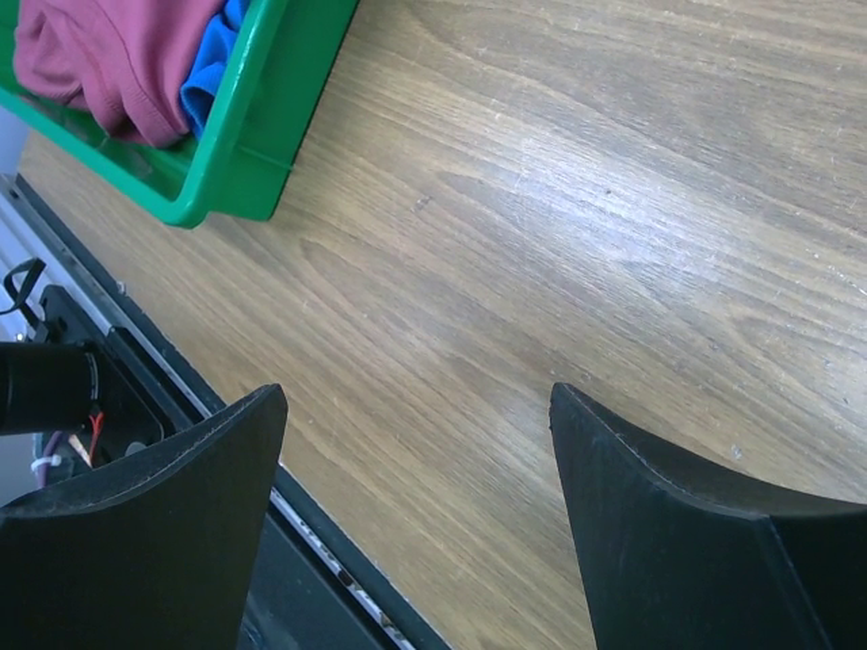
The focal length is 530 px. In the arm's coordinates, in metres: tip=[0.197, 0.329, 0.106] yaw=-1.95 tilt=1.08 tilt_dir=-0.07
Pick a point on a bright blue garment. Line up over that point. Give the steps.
Bright blue garment: pixel (199, 88)
Going straight down, the gripper lands at: (531, 396)
Error right in the picture: about -0.133 m
Error up in the picture: about 0.147 m
Picture right, in the arm's axes = (cos(yaw), sin(yaw)) = (cos(-1.95), sin(-1.95)) = (-0.370, -0.929)
Picture up, in the arm's axes = (-sin(yaw), cos(yaw)) = (0.929, -0.370)
Move = error right * picture right + error up * picture up = -0.133 * (-0.370, -0.929) + 0.147 * (0.929, -0.370) = (0.186, 0.069) m
Goal = tip + move = (0.197, 0.329) + (0.186, 0.069) = (0.383, 0.398) m
Length of the move = sqrt(0.186^2 + 0.069^2) = 0.198 m
Lined up to begin with (within 0.02 m)? 0.198 >= 0.02, so no
